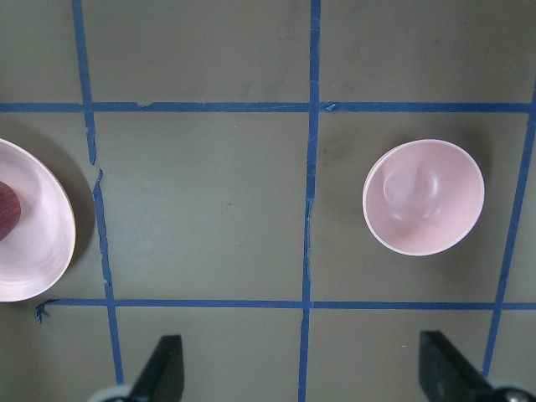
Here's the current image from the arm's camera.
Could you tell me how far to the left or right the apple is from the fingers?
293 mm to the left.
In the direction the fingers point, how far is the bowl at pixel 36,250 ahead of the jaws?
291 mm.
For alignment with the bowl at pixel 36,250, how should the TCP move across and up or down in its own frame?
289 mm to the left, then 30 mm down.
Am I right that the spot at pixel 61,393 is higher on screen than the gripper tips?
No.
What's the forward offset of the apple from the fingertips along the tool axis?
256 mm.
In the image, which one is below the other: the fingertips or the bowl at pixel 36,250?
The fingertips.
